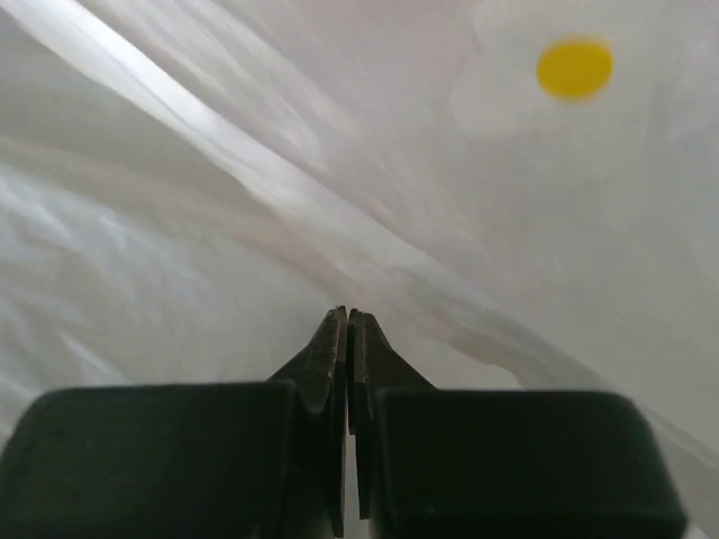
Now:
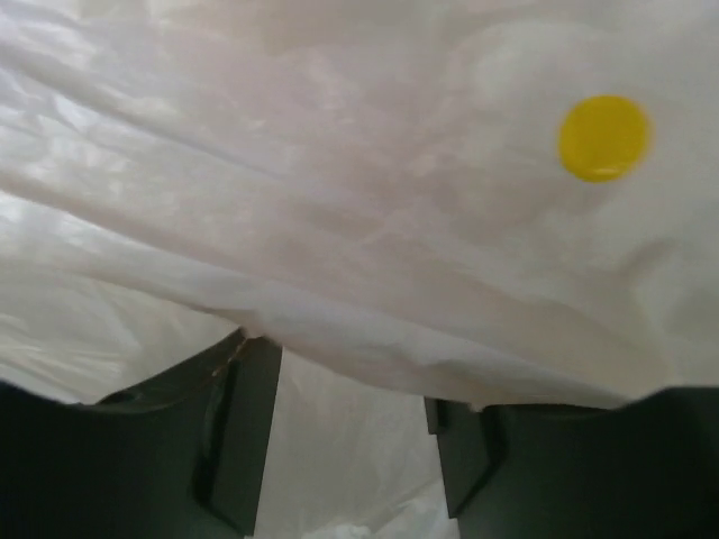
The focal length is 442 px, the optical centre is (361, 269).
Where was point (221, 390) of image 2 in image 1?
on the gripper
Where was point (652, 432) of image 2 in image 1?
on the gripper
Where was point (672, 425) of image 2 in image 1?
on the gripper
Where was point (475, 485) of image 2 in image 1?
on the gripper
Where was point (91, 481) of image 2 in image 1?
on the gripper
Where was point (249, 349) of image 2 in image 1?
on the gripper
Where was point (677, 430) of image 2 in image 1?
on the gripper
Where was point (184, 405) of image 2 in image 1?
on the gripper
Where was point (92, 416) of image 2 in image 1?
on the gripper
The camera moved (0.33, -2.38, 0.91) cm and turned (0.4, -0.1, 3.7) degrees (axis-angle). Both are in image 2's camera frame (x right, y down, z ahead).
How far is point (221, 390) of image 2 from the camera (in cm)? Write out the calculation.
Match in image 1: it moves with the camera, so can't triangulate
Depth by eye ≈ 8.6 cm
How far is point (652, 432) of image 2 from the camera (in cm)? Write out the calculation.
Match in image 1: it moves with the camera, so can't triangulate
Depth by eye ≈ 4.0 cm
